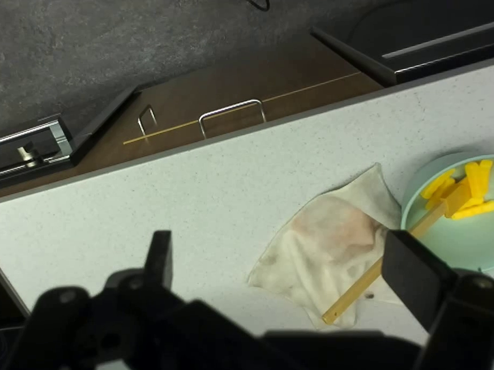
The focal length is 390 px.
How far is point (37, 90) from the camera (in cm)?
155.0
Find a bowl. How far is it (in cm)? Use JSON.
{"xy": [478, 242], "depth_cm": 54.7}
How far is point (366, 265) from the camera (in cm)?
58.2
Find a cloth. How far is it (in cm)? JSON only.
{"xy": [325, 246], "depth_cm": 61.2}
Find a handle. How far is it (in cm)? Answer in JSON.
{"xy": [218, 111], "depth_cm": 66.2}
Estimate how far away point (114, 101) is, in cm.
114.0
